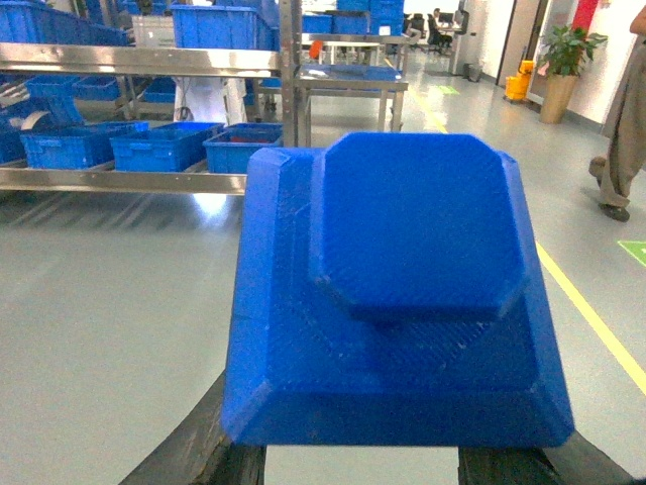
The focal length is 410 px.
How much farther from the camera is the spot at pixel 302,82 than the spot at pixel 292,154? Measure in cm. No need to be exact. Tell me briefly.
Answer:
Approximately 182cm.
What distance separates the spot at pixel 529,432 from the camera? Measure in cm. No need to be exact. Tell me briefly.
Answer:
Approximately 6cm.
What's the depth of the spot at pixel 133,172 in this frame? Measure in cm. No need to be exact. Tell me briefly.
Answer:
Looks like 195cm.
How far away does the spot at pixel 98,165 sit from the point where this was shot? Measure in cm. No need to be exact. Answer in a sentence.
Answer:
It's about 209cm away.
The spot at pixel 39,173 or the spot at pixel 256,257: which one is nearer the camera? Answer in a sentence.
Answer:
The spot at pixel 256,257 is nearer.
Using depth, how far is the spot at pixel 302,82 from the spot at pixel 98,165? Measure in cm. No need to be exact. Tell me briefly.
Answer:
Around 113cm, point to point.
